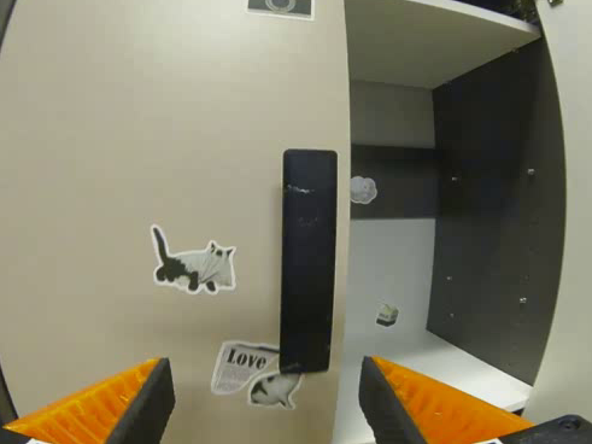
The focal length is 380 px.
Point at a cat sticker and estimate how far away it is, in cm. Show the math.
Pixel: (197, 270)
Opposite edges: (156, 255), (234, 275)
Size in the image = √((234 − 156)² + (275 − 255)²) = 81 px
Real size ≈ 5.0 cm
Depth = focal length × real size ÷ size in the image = 380 × 5.0 ÷ 81 = 23.5 cm
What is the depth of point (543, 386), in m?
0.280
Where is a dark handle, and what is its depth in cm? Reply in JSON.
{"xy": [309, 226], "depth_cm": 20.0}
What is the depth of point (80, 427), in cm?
8.4
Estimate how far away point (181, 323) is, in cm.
22.6
